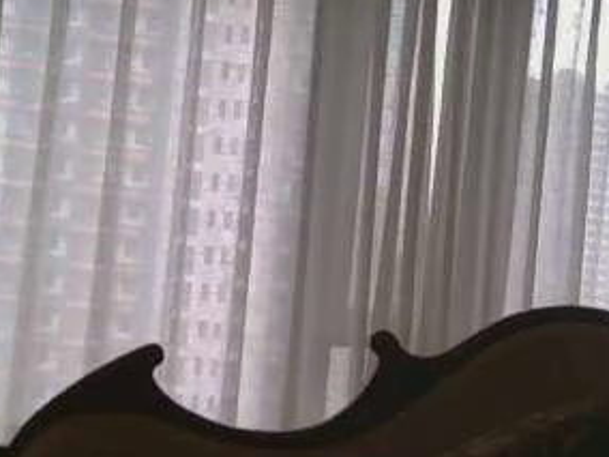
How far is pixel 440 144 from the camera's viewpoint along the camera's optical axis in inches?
106.52

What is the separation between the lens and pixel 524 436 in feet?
5.925

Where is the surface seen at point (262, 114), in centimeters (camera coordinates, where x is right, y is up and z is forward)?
(-12.1, 33.5, 259.9)

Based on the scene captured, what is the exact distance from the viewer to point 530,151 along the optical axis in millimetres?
2753

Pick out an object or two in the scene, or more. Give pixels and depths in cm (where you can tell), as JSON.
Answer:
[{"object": "curtained window", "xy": [279, 159]}, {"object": "sofa", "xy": [346, 438], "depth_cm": 197.2}]

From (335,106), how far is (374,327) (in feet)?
2.253

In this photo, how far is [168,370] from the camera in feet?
8.197

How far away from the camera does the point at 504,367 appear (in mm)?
2015

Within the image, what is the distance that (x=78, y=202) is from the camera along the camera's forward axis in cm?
249.7

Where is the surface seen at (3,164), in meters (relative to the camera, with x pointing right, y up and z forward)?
(-0.857, 0.179, 2.472)

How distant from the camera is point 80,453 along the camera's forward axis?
1.814 metres

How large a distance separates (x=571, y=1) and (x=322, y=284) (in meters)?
1.237

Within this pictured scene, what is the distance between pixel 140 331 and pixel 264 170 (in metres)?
0.608

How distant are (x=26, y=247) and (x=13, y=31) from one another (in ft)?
2.026

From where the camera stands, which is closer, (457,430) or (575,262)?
(457,430)

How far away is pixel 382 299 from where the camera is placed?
263.0 centimetres

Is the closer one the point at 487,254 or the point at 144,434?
the point at 144,434

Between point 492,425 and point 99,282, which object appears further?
point 99,282
